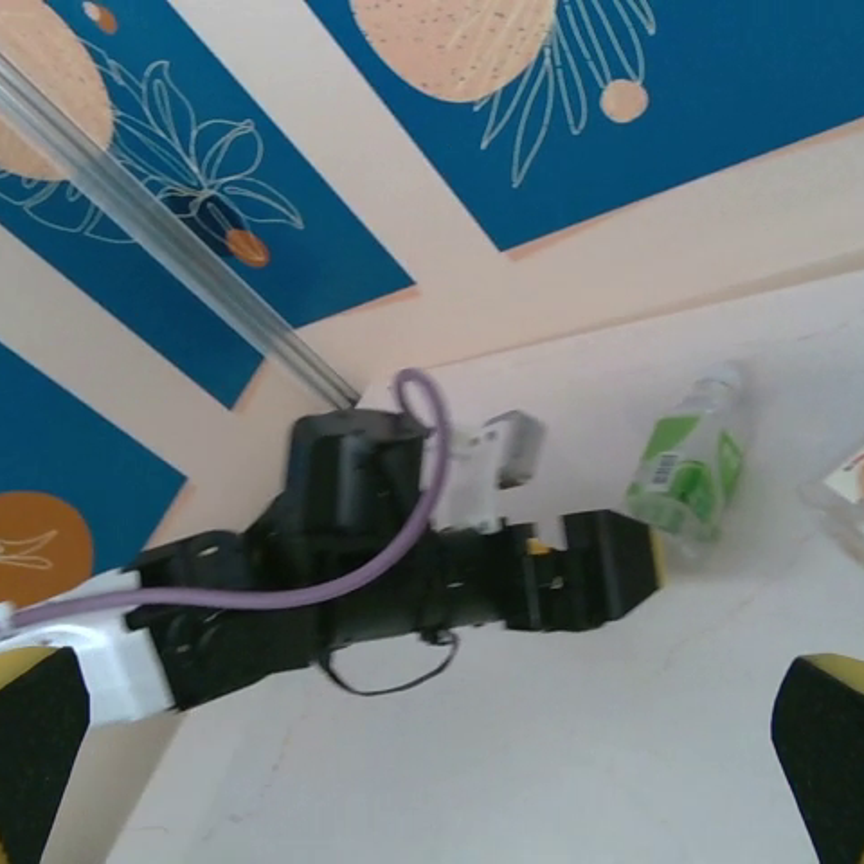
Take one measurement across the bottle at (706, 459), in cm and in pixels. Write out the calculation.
True size ≈ 6.6 cm
Edges: (652, 437), (738, 473)
Size in pixels = √((738 - 652)² + (473 - 437)²) = 93 px
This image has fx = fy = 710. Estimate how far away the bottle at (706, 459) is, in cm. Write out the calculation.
Distance = focal length · true size / size in pixels = 710 · 6.6 / 93 = 50.4 cm
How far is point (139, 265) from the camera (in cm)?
88.0
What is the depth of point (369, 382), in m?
1.03
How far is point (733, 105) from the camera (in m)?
0.52
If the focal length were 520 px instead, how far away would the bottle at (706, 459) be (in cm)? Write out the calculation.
Distance = focal length · true size / size in pixels = 520 · 6.6 / 93 = 36.9 cm
